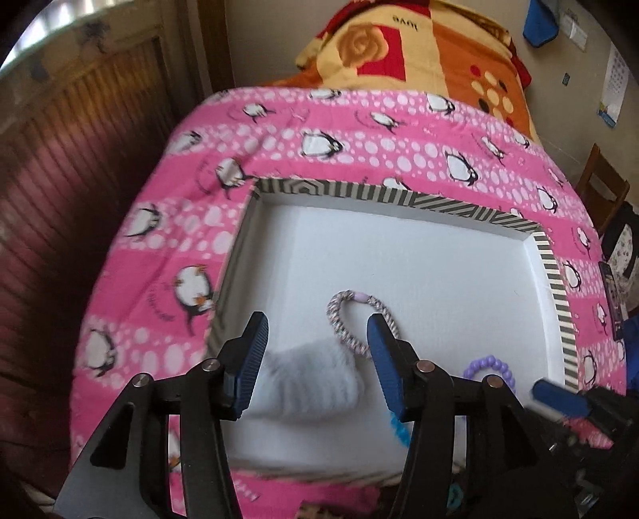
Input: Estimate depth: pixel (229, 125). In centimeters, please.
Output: About 29.0 cm
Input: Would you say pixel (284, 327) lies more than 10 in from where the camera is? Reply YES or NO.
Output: NO
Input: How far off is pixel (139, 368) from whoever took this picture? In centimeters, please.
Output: About 15.1 cm
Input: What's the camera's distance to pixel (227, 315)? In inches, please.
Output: About 6.5 in
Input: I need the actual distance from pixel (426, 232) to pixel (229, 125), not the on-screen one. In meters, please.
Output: About 0.287 m
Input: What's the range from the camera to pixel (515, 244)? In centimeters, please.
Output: About 22.8 cm
